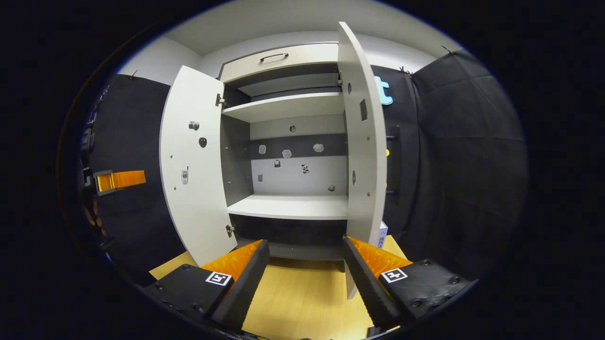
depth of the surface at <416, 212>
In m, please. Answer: 0.828
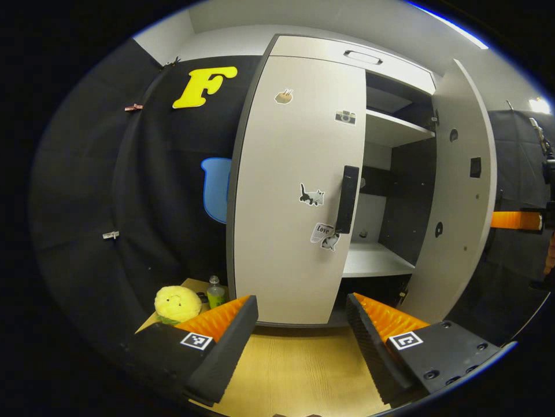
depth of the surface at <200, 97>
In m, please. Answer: 0.678
